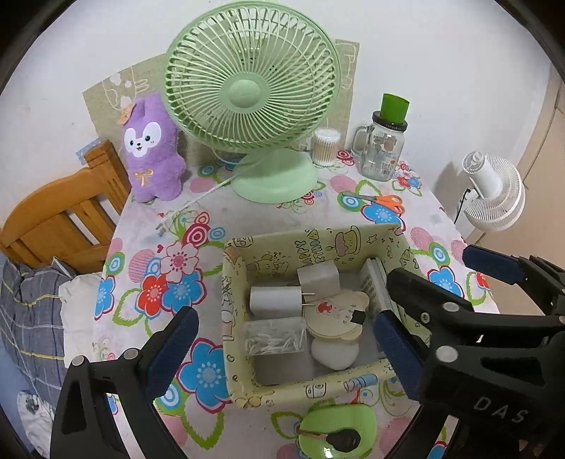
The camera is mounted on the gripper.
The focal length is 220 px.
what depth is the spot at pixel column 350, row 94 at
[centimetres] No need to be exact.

39 cm

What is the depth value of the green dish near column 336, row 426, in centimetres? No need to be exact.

18 cm

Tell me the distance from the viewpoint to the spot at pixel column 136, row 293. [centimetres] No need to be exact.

28 cm

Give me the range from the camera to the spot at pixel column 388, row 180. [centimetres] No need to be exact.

43 cm

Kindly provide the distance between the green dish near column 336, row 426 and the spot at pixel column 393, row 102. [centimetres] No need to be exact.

49 cm

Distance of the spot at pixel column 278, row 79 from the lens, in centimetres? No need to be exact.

17 cm

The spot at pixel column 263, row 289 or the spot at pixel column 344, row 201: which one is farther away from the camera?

the spot at pixel column 344, row 201

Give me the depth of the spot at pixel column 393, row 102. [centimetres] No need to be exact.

29 cm

